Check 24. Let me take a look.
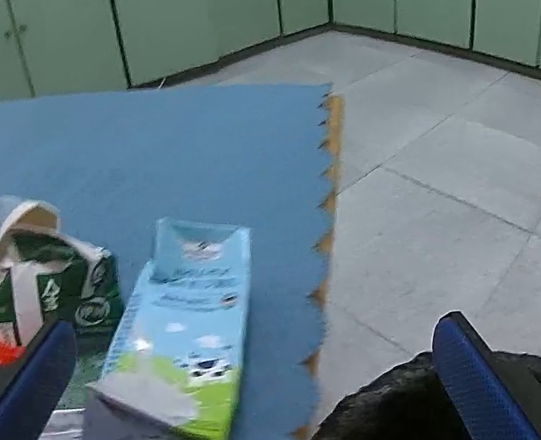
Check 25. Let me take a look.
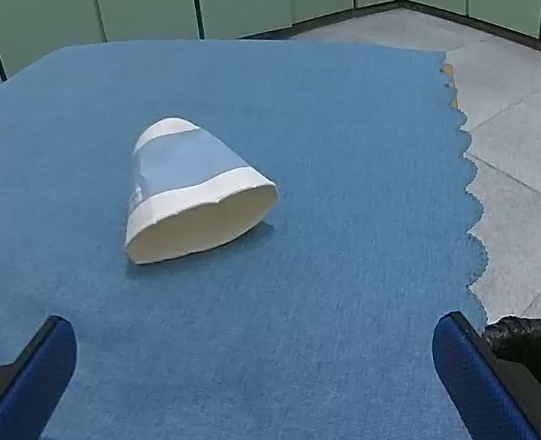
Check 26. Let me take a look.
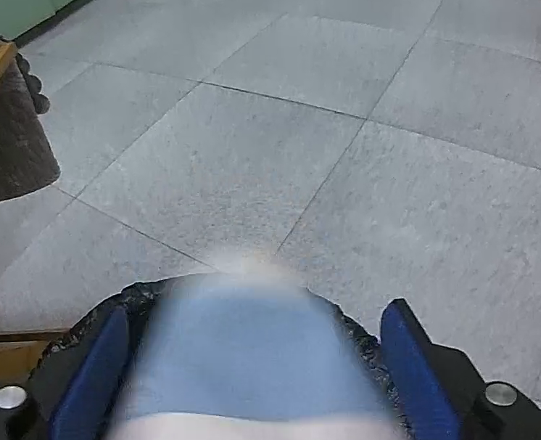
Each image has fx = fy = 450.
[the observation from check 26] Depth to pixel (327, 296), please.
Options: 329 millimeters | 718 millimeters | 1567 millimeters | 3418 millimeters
718 millimeters
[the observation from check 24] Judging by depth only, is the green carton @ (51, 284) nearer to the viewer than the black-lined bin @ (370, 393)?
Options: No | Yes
Yes
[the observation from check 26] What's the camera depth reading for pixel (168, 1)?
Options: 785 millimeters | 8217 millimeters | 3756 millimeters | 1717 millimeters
1717 millimeters
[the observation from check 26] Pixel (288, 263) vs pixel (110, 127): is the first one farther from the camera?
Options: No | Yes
No
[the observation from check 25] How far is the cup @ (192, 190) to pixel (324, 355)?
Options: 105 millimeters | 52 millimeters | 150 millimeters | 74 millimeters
105 millimeters
